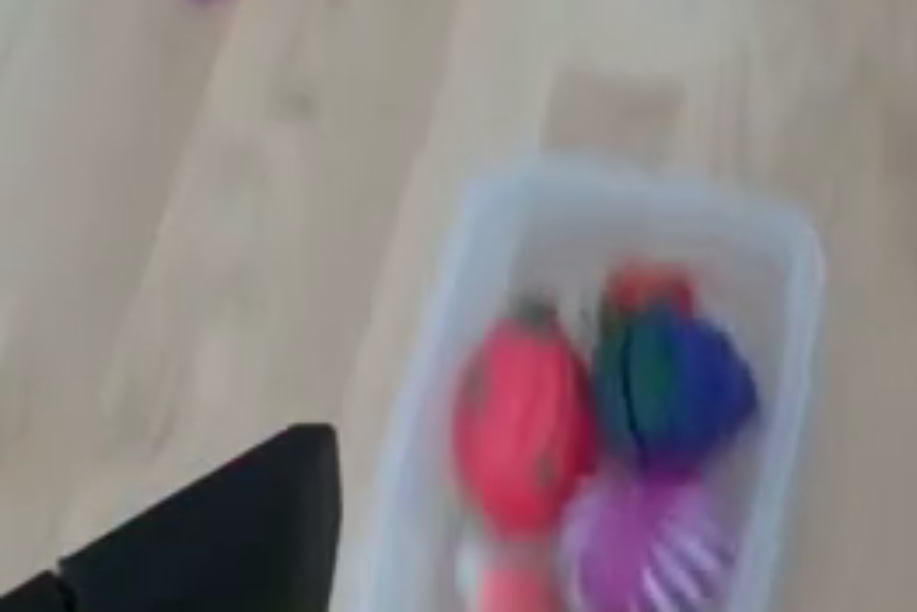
Okay, and how long is the red fruit near (519, 400)? [cm]
=> 7.3
2 centimeters of clearance, enough for the red fruit near (519, 400)? Answer yes or no.
=> No.
Give me the range from the camera to the red fruit near (519, 400). [cm]
=> 35.3
